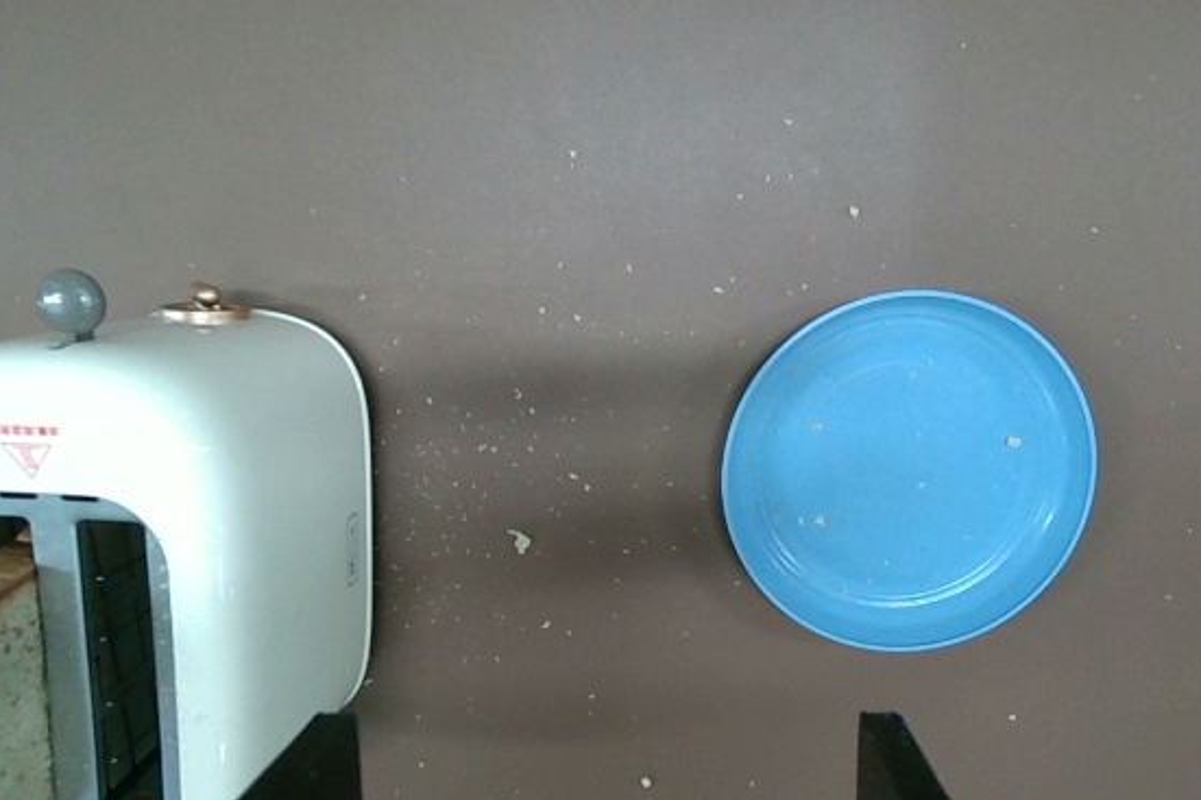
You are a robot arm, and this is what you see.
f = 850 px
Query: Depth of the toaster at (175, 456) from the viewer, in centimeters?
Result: 30 cm.
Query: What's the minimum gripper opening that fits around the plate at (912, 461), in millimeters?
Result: 200 mm.
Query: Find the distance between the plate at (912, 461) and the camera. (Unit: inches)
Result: 18 in.
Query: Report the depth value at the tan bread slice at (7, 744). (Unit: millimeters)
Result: 299 mm.
